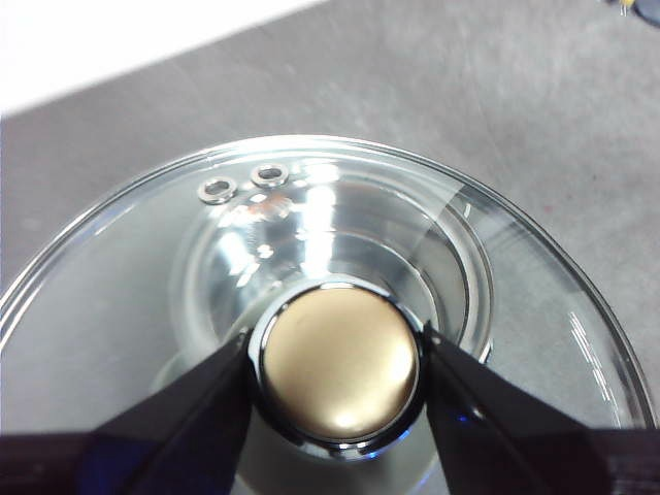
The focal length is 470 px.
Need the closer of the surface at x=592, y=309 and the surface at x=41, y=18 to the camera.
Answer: The surface at x=592, y=309
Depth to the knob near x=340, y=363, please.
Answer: 105 mm
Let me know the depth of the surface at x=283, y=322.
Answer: 110 mm
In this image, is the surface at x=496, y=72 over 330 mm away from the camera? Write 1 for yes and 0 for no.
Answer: 1
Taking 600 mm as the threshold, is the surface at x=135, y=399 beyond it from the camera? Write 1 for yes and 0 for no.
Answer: 0
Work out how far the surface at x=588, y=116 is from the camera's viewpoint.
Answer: 677 mm
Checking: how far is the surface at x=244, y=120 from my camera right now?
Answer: 650 mm
